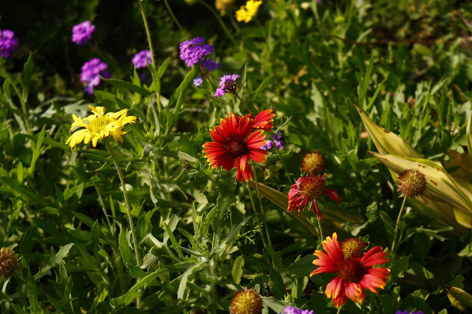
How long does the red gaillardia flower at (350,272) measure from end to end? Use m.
roughly 0.056 m
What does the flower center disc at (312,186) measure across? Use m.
roughly 0.022 m
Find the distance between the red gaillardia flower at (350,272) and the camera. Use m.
roughly 0.452 m
